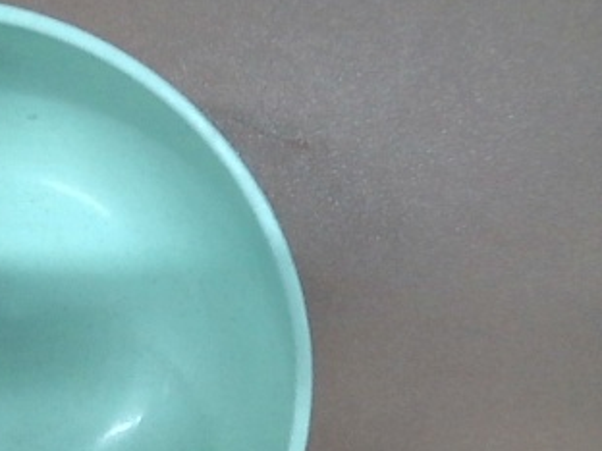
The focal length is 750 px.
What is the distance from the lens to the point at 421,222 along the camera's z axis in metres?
0.185

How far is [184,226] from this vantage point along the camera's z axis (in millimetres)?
162

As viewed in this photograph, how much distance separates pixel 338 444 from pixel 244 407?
0.037 metres

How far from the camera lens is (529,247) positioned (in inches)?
7.44

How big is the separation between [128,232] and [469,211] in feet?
0.267

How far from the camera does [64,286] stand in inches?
6.63

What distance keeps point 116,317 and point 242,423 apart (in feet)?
0.130

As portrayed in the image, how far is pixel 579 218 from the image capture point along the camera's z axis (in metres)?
0.191

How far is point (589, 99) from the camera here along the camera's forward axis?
191mm

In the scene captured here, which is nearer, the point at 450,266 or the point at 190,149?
the point at 190,149

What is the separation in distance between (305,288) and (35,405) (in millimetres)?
70

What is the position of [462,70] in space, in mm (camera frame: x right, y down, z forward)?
(37, -37, 186)

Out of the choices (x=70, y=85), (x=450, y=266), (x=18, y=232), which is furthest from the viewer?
(x=450, y=266)

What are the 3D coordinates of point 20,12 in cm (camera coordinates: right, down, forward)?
(-4.7, -3.6, 12.1)

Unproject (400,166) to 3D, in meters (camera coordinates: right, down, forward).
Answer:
(0.023, -0.014, 0.184)

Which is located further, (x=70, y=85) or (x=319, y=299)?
(x=319, y=299)

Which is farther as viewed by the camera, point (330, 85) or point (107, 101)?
point (330, 85)

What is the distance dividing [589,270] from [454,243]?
34mm

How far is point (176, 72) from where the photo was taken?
0.174 meters

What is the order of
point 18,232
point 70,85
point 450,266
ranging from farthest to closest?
point 450,266 → point 18,232 → point 70,85

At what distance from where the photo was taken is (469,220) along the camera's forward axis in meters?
0.187

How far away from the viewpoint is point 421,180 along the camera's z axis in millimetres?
185

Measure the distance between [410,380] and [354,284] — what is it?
27mm
